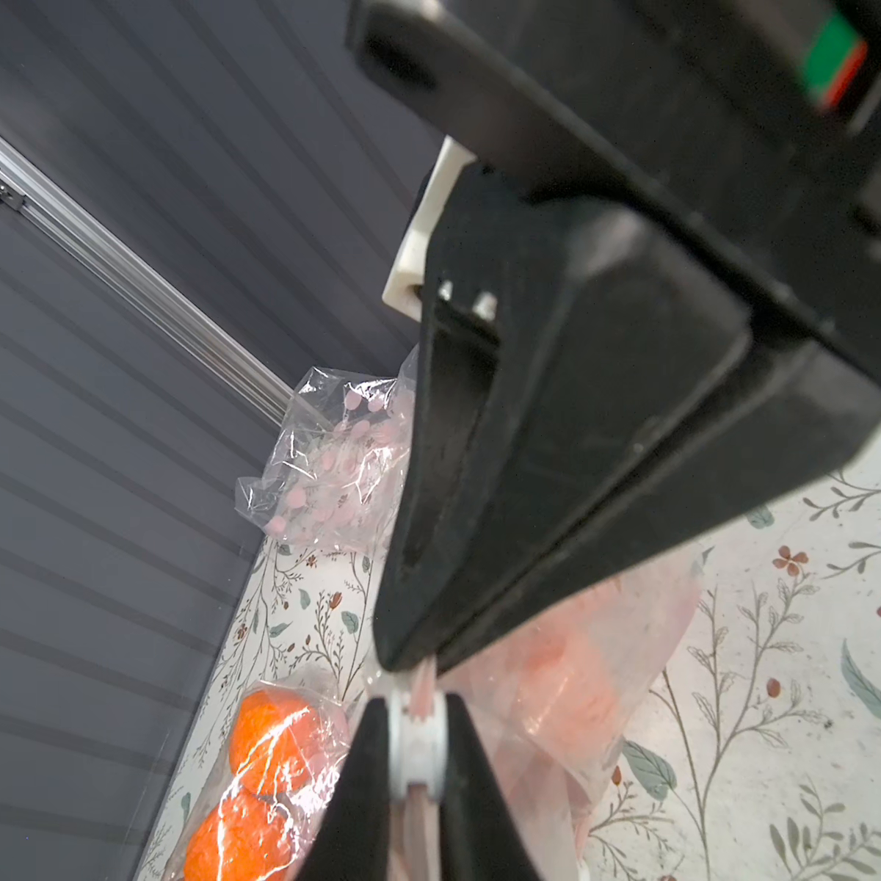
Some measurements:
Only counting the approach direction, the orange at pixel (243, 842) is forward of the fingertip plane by 11.0 centimetres.
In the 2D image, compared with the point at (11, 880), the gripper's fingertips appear higher.
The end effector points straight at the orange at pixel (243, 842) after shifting 10.7 centimetres left and 26.9 centimetres down.
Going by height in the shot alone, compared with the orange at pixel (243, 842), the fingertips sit higher.
